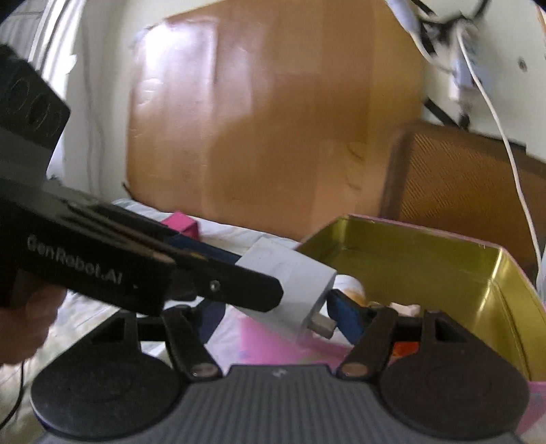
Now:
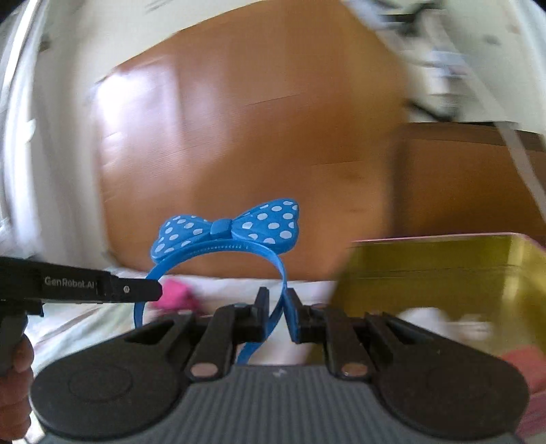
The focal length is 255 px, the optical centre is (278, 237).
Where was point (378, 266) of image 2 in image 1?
[362, 243]
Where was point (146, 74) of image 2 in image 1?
[190, 30]
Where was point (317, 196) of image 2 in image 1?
[322, 167]
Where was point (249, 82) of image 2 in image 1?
[282, 54]
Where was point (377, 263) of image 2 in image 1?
[362, 239]
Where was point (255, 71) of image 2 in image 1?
[289, 46]
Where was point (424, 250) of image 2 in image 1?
[408, 238]
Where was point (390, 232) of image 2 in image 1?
[381, 214]
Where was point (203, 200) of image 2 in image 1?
[220, 150]
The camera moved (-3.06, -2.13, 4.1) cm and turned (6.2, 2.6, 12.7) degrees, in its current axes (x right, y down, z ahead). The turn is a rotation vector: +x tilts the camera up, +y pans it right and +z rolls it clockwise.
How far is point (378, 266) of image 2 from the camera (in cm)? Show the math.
Same point in image 1: (362, 243)
Lens distortion: too large to triangulate
Depth: about 37.9 cm
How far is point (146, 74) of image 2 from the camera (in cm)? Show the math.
Same point in image 1: (190, 30)
Lens distortion: too large to triangulate
Depth: about 41.0 cm
